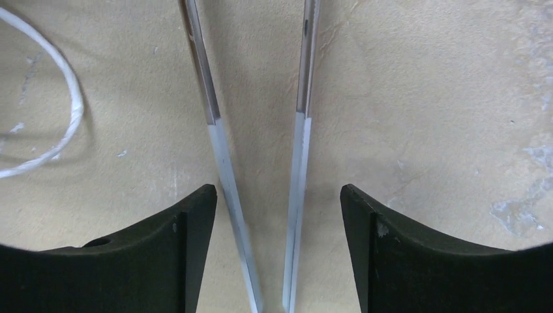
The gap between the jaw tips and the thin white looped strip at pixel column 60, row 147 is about 112 millimetres.
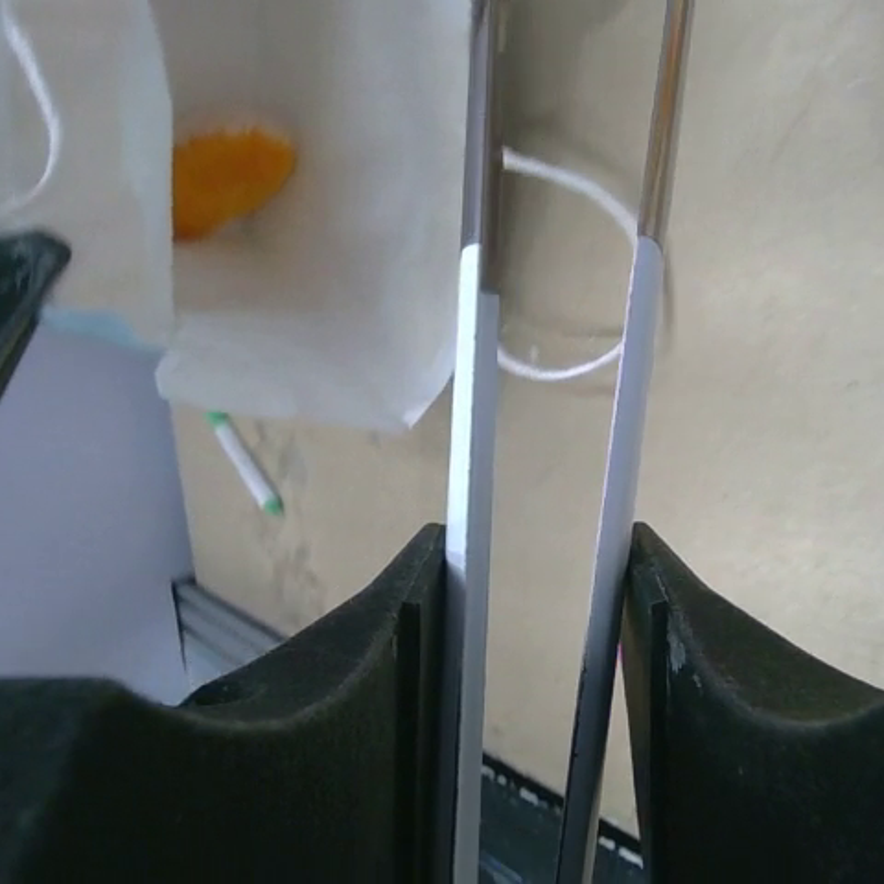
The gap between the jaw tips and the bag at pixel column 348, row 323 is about 317 millimetres.
